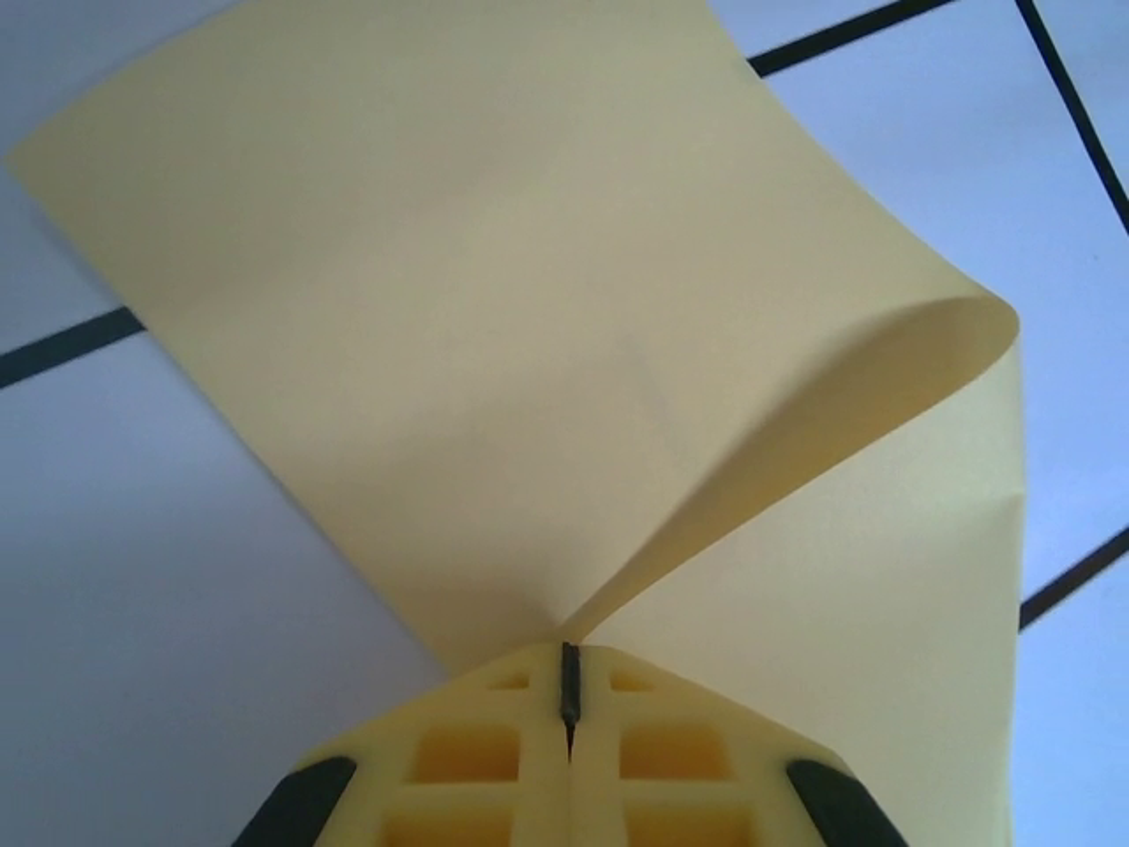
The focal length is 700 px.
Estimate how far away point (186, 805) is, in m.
0.085
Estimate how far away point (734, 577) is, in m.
0.101
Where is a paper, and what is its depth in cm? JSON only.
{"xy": [507, 269], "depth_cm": 10.0}
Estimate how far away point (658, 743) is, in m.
0.072
